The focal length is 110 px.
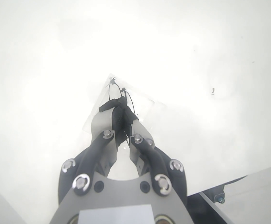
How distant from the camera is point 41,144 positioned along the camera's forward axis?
7.59 inches

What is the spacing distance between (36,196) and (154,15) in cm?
42.1

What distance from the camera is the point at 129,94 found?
19.3 centimetres

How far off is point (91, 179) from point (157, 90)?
6.73 inches

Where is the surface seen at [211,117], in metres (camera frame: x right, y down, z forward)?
(0.142, 0.009, 0.224)

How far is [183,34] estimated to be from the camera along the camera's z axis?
18.2 cm

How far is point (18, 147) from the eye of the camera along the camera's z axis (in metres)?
0.188

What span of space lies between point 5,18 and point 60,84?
0.121 metres

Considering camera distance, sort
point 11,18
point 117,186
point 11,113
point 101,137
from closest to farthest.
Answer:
point 117,186, point 101,137, point 11,18, point 11,113

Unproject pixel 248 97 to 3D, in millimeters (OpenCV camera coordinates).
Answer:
(205, -27, 223)

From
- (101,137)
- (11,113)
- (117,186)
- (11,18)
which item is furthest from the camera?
(11,113)

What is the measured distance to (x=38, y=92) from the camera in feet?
0.560

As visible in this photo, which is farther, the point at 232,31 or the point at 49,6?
the point at 232,31

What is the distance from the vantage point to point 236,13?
0.185 m

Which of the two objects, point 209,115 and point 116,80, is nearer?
point 116,80

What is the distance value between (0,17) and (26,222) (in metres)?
0.419

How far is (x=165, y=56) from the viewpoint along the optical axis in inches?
7.33

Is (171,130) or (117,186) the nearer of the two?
(117,186)

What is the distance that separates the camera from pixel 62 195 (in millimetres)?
57

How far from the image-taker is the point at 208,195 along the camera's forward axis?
678 mm

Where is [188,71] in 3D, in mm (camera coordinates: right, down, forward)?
(90, -70, 197)

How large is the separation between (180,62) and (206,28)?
0.061m

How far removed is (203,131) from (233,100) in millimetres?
76
